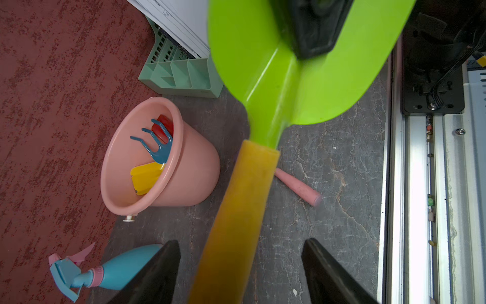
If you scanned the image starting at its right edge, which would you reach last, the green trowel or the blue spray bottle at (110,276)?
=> The blue spray bottle.
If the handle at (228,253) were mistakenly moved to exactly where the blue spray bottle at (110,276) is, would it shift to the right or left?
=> Left.
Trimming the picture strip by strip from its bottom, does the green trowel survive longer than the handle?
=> Yes.
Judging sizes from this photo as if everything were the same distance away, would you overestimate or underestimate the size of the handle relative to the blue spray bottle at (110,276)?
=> Overestimate.
